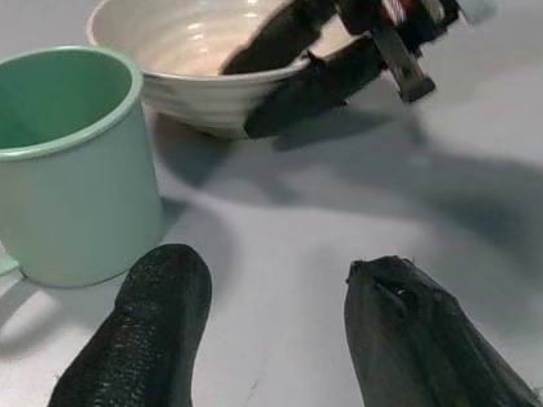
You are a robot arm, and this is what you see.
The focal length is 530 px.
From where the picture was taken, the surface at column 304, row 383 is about 0.207 metres away.
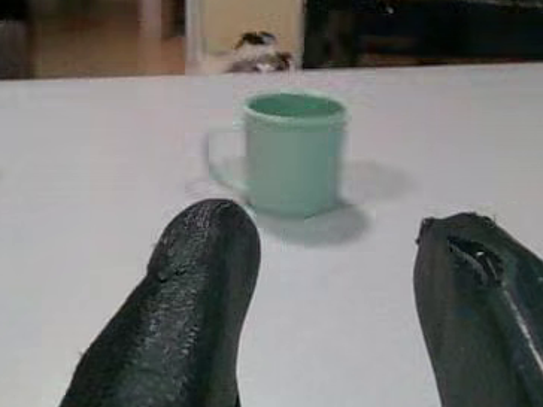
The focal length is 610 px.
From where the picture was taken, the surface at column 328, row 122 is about 0.408 metres away.
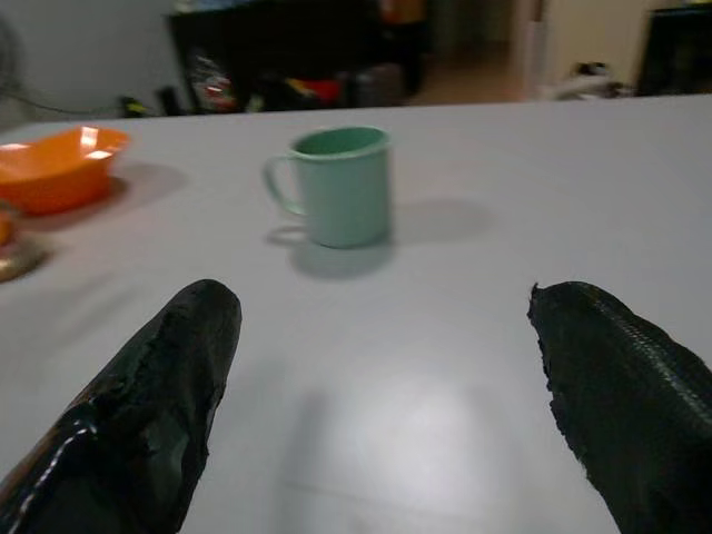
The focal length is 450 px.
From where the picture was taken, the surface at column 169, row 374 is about 0.067 metres away.
